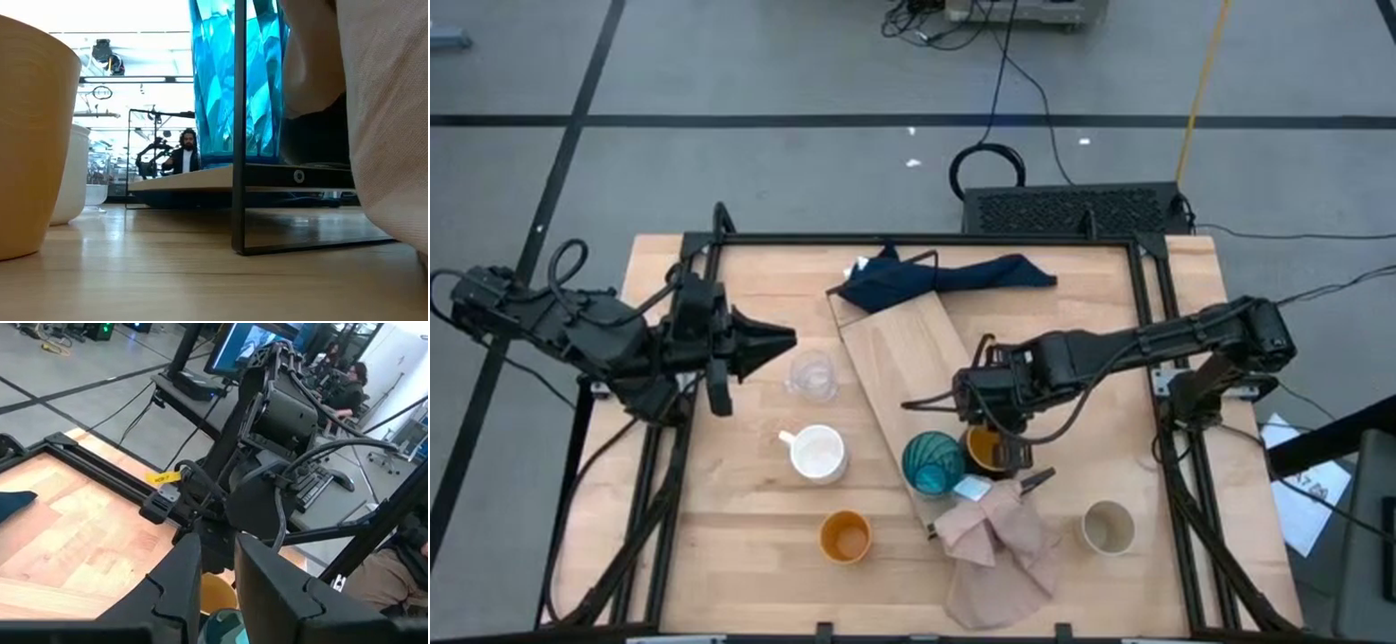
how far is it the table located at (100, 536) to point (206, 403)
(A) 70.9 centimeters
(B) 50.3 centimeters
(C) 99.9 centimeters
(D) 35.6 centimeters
(A) 70.9 centimeters
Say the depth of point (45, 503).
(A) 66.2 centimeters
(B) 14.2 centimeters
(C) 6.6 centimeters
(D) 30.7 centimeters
(A) 66.2 centimeters
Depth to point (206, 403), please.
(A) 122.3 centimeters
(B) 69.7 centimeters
(A) 122.3 centimeters
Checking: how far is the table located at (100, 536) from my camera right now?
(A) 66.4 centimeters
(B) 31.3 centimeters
(A) 66.4 centimeters
